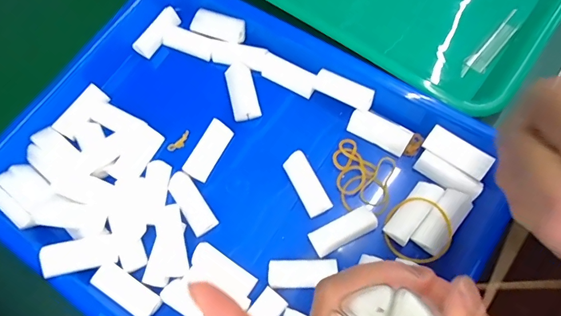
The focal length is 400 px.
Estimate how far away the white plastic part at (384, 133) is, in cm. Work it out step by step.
Edge pixels: (350, 117), (407, 145)
Physical size: about 4.8 cm
Apparent size = sqrt((407 - 350)^2 + (145 - 117)^2) = 64 px
Distance = focal length * physical size / apparent size = 400 * 4.8 / 64 = 30.0 cm
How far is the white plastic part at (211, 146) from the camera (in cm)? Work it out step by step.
Edge pixels: (225, 124), (191, 177)
Physical size: about 4.7 cm
Apparent size = sqrt((225 - 191)^2 + (177 - 124)^2) = 63 px
Distance = focal length * physical size / apparent size = 400 * 4.7 / 63 = 29.8 cm
